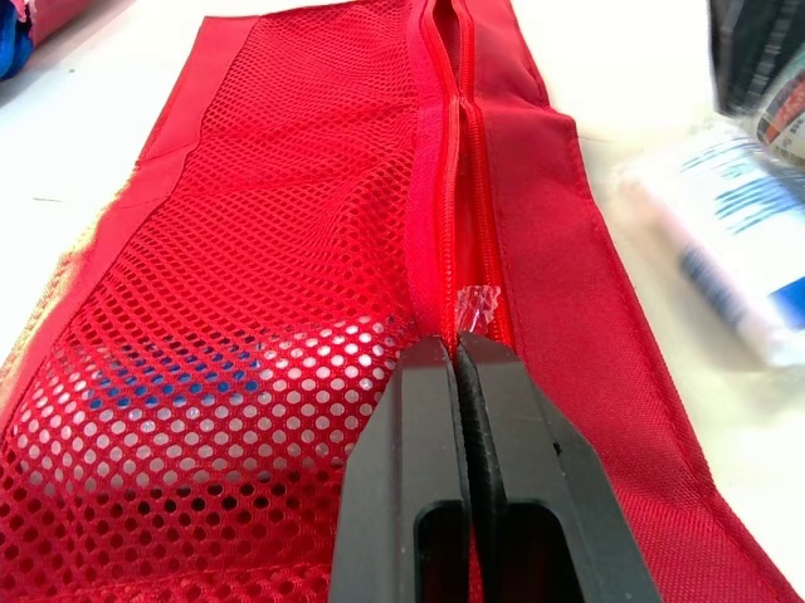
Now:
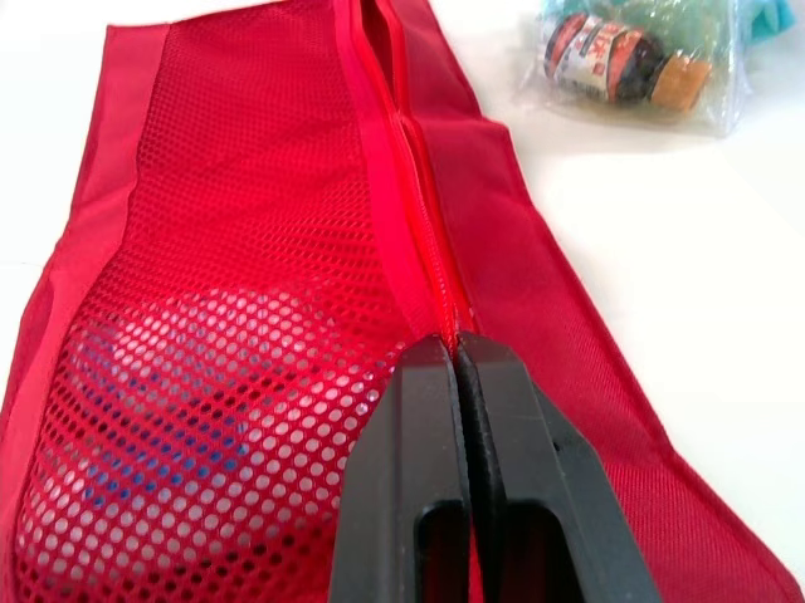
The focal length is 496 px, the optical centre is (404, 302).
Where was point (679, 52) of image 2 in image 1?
out of view
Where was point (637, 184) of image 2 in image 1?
out of view
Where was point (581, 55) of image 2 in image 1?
out of view
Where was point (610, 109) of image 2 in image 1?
out of view
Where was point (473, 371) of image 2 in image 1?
on the gripper
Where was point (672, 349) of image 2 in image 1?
out of view
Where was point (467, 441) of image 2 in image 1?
on the gripper
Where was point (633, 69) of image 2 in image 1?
out of view
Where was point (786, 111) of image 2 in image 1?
out of view
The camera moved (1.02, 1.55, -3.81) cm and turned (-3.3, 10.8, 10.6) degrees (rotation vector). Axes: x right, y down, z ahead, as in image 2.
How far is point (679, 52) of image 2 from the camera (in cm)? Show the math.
In image 1: out of view, so can't triangulate
Depth by eye ≈ 18.8 cm
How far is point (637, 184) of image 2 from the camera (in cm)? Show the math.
In image 1: out of view, so can't triangulate
Depth by eye ≈ 17.2 cm
